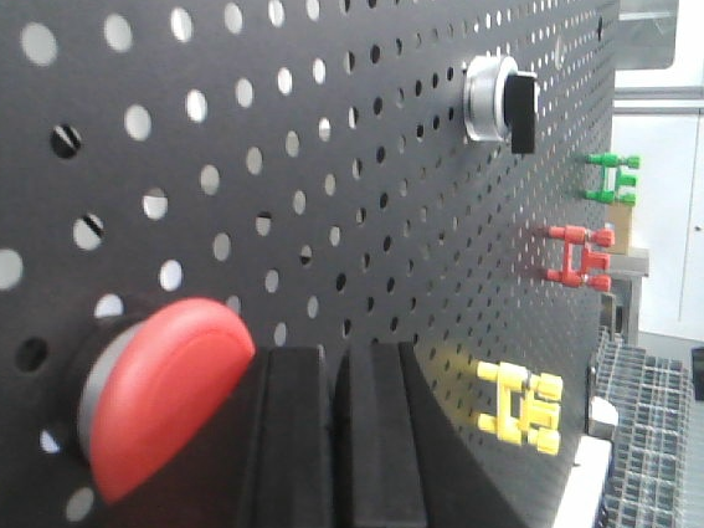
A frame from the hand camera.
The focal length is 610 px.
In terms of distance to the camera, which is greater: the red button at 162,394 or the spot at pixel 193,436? red button at 162,394
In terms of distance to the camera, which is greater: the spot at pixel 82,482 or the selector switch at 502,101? selector switch at 502,101
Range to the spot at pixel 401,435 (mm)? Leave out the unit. 83
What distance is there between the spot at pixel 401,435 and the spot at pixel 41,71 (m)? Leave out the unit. 0.084
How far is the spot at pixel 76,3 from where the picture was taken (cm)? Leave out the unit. 10.7
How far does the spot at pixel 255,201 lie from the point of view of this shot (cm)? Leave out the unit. 15.4
